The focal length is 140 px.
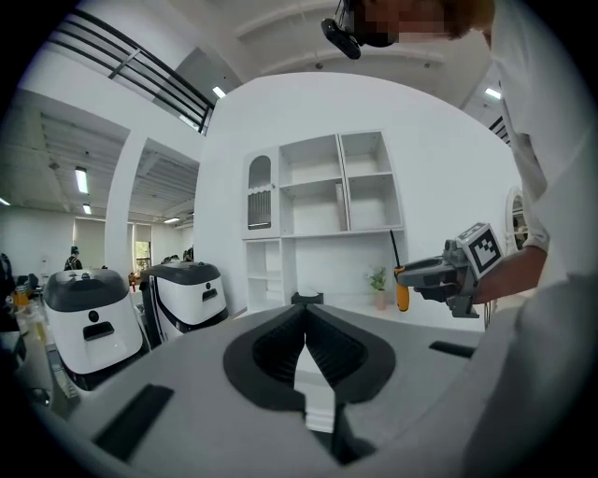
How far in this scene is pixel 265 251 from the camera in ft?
3.691

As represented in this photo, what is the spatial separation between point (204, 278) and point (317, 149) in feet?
4.127

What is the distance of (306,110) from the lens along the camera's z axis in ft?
3.479

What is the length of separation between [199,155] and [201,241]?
1.141 metres

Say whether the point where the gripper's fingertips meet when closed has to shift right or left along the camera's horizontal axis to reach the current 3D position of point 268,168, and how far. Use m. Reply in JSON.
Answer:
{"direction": "left", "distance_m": 0.217}

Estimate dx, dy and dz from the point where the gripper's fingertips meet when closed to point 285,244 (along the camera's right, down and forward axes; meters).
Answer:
(-0.102, -0.004, 0.767)

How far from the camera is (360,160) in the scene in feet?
3.052

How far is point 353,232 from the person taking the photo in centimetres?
71.0

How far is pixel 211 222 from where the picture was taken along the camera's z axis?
1.315 meters

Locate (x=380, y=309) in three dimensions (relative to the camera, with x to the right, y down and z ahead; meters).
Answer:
(0.502, 0.460, 0.752)

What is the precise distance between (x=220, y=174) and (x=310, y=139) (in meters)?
1.048

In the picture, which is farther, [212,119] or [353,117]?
[212,119]

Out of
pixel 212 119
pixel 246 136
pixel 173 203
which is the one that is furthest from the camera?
pixel 173 203

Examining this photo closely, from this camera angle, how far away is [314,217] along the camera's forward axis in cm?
101.6

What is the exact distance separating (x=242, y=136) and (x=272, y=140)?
424 millimetres

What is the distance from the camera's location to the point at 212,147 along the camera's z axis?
4.648 feet

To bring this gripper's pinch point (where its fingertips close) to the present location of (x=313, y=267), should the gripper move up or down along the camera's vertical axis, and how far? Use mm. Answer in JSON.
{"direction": "down", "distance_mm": 174}

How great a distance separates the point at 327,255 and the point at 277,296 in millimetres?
520

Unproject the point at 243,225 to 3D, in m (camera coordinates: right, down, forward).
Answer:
(-0.380, -0.072, 0.899)

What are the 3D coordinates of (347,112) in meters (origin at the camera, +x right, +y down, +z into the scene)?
(0.402, -1.068, 0.945)

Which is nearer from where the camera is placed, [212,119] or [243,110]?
[243,110]

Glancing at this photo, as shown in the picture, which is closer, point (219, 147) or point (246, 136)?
point (246, 136)

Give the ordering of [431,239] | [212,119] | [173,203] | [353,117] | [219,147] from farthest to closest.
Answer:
[173,203] > [212,119] > [219,147] > [353,117] > [431,239]

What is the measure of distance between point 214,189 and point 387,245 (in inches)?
65.87

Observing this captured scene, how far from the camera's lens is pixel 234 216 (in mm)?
1213

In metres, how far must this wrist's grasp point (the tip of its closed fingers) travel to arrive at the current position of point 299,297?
0.875

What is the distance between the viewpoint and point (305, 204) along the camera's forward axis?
41.03 inches
